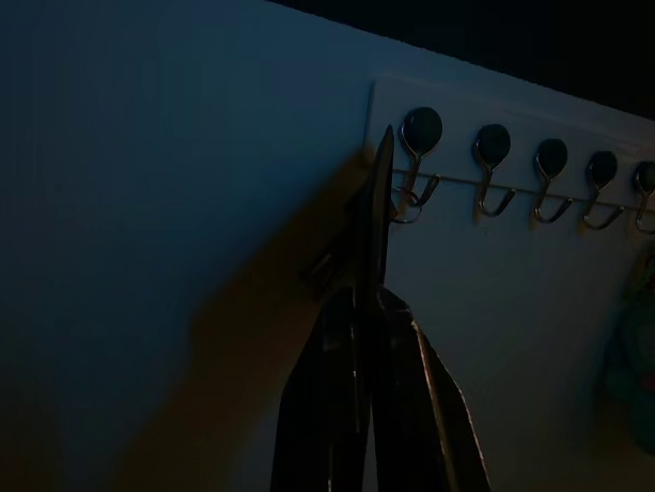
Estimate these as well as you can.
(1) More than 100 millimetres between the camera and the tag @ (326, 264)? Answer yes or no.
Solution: Yes.
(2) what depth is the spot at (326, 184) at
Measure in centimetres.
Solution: 18.5 centimetres.
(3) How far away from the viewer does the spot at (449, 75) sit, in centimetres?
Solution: 20.1 centimetres.
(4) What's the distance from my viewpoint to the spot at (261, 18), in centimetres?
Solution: 16.3 centimetres.
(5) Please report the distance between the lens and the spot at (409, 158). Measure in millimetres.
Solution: 195 millimetres.
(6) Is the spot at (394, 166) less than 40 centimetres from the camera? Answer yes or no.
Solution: Yes.
